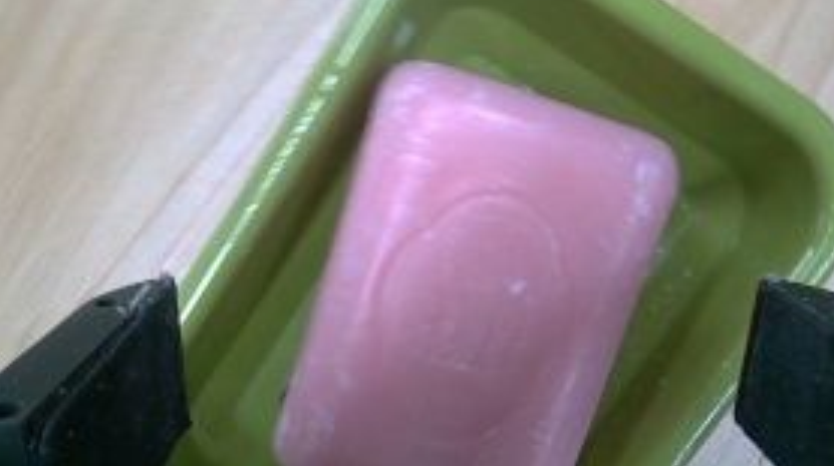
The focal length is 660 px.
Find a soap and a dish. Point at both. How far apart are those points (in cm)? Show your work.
Soap: at (480, 302), depth ~ 10.6 cm
Dish: at (793, 166), depth ~ 11.1 cm
Gap in the image plane ~ 5.9 cm
Depth gap = 11.1 - 10.6 = 0.5 cm
Distance = sqrt(gap in the image plane**2 + depth gap**2) = sqrt(5.9**2 + 0.5**2) = 5.9 cm
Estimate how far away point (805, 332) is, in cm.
8.4
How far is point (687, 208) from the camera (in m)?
0.13
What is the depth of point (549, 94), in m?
0.13
